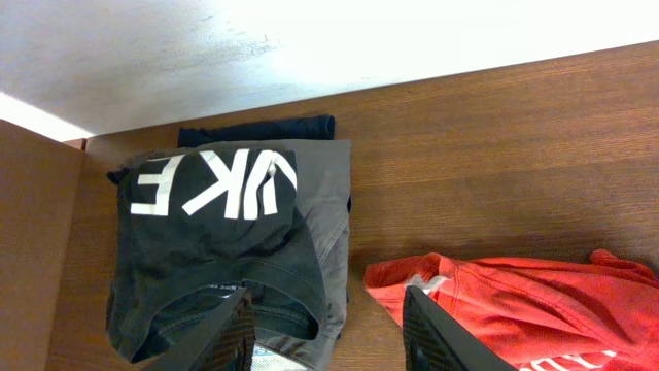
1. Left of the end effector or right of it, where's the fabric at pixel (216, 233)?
Left.
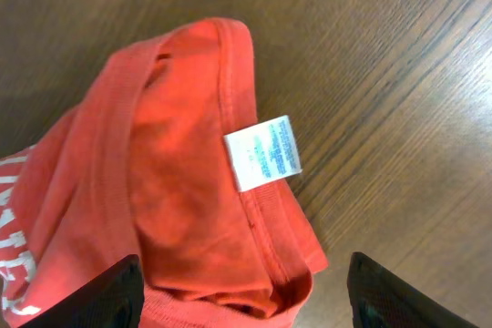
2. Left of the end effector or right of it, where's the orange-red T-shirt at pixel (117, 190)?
Left.
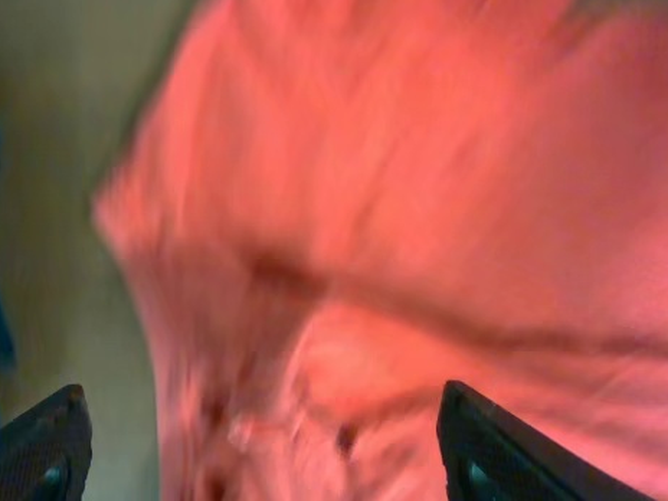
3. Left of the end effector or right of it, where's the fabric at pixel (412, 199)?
Right.
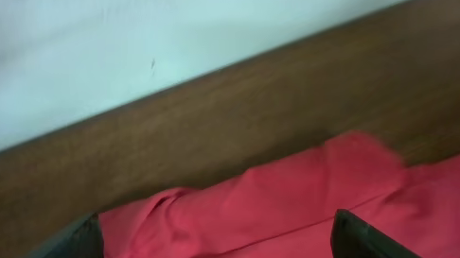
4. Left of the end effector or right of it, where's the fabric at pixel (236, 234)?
Right.
